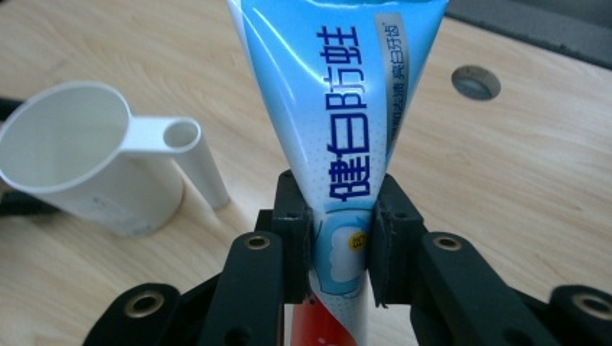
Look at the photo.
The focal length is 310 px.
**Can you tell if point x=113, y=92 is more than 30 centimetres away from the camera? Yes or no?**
No

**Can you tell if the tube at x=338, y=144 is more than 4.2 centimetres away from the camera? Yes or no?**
Yes

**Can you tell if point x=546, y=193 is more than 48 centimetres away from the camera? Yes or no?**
No

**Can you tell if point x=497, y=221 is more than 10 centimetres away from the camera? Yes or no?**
Yes

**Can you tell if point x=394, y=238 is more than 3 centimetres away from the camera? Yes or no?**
Yes

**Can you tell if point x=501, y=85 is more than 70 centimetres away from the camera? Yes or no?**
No

